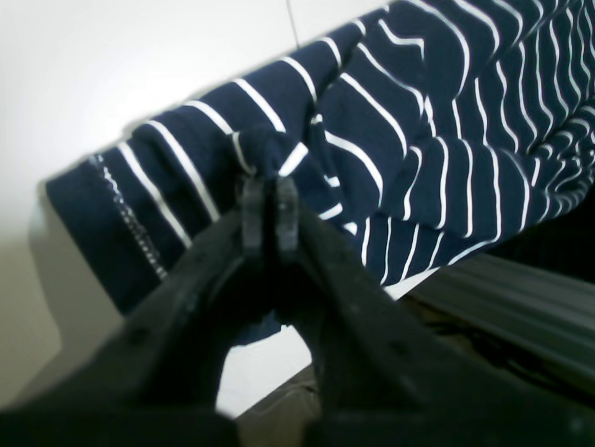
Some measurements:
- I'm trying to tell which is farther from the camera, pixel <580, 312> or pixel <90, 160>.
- Pixel <580, 312> is the more distant one.
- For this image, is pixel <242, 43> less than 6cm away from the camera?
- No.
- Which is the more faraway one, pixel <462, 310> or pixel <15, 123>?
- Pixel <462, 310> is deeper.
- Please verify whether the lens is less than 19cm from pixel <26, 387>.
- Yes.
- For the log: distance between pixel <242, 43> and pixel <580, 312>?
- Somewhere around 36.5cm.
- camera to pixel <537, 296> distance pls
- I'd estimate 34.6cm.
